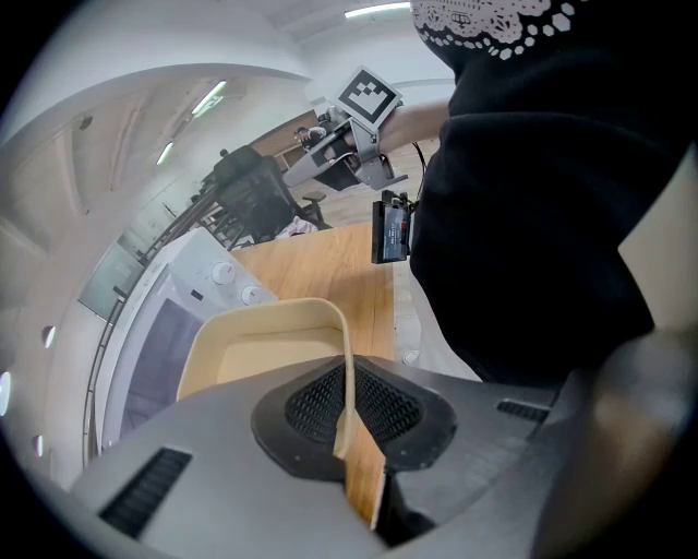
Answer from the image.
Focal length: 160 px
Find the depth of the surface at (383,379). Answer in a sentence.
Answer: I'd say 7.5 cm.
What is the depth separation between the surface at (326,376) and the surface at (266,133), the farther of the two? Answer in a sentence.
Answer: That's about 287.9 cm.
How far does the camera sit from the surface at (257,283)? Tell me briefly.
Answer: Estimated at 32.2 cm.
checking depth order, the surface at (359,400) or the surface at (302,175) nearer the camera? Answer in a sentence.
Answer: The surface at (359,400) is the nearer one.
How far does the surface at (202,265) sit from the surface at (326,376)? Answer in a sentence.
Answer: I get 27.1 cm.
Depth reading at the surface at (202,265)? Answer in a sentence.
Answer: Its depth is about 21.5 cm.
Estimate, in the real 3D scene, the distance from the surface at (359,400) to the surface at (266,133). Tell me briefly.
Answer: Around 494.7 cm, point to point.
